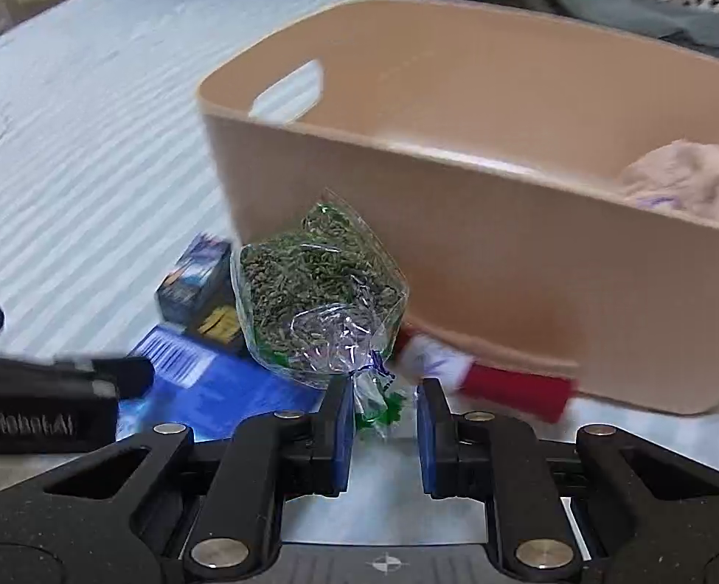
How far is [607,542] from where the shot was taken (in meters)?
0.07

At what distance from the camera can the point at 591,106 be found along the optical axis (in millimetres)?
328

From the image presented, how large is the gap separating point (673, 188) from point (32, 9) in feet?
4.55

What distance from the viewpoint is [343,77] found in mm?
361

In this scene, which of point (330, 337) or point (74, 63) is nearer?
point (330, 337)

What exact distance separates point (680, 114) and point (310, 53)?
9.54 inches

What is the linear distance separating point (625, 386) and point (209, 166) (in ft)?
1.06

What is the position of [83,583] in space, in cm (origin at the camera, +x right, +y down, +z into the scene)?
(-3.1, 3.3, 5.0)

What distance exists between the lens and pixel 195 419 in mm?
205

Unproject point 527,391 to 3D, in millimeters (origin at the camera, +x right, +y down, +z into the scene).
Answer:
(65, 39, 206)

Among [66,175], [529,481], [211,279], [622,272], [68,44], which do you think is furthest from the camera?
[68,44]

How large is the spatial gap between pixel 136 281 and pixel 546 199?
0.25 metres

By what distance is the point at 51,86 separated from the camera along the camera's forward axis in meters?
0.57

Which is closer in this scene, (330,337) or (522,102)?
(330,337)

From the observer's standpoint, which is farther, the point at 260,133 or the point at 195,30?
the point at 195,30

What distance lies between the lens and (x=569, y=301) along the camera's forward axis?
20.0 centimetres

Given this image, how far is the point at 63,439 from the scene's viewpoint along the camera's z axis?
0.14 m

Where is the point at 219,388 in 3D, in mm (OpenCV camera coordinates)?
(-57, 39, 218)

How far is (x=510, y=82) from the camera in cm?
34.6

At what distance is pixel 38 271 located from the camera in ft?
1.09

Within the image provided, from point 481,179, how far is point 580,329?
0.08 m

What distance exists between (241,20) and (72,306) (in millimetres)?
523

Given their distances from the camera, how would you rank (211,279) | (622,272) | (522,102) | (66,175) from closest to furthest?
1. (622,272)
2. (211,279)
3. (522,102)
4. (66,175)
